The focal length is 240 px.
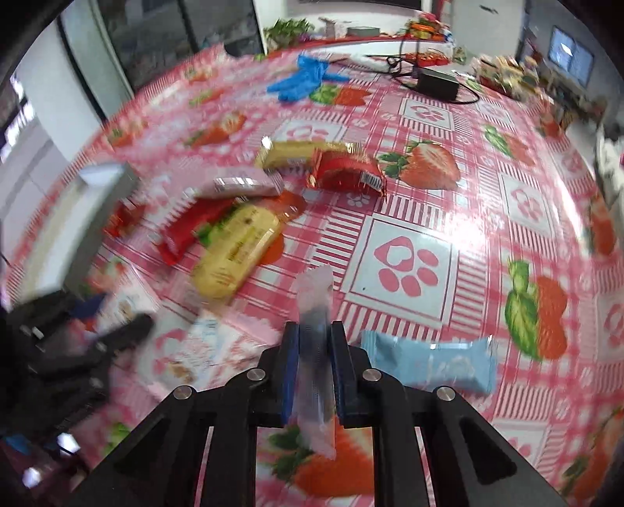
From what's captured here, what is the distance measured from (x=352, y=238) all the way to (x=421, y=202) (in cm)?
7.0

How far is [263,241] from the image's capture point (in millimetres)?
158

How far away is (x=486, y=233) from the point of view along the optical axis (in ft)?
0.529

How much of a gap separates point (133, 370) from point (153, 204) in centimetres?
16.8

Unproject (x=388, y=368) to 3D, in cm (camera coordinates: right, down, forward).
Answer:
(4.0, 5.6, 11.9)

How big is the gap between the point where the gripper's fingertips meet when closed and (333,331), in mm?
23

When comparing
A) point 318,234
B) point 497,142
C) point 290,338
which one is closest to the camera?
point 290,338

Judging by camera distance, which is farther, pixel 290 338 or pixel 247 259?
pixel 247 259

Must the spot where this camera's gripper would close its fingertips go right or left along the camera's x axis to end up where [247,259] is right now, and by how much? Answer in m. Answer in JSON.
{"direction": "left", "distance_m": 0.045}

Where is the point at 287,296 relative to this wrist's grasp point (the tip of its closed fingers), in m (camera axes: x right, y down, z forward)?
(-0.019, -0.017, 0.024)

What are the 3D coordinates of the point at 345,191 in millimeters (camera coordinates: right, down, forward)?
(25, -61, 189)

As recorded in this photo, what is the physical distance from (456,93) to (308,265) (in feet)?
1.207

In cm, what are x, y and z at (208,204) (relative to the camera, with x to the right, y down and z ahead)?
(-8.5, -4.9, 17.5)

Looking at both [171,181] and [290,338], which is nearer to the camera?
[290,338]

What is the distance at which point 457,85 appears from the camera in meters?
0.243

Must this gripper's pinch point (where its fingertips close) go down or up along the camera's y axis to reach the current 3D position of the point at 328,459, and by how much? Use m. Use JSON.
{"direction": "down", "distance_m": 0.075}

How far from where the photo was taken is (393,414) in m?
0.056

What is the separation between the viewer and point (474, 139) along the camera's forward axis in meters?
0.220

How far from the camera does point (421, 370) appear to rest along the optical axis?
0.368 ft

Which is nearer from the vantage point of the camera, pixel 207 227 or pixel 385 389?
pixel 385 389

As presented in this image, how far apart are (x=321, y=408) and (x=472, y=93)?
52.9 cm

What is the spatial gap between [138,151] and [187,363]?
14.03 inches

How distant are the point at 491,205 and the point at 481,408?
17.2cm

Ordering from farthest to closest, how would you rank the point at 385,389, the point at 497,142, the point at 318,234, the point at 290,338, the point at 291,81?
the point at 291,81 → the point at 497,142 → the point at 318,234 → the point at 290,338 → the point at 385,389

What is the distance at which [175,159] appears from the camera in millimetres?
241

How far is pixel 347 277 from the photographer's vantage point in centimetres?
15.6

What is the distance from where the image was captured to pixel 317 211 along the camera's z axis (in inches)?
7.16
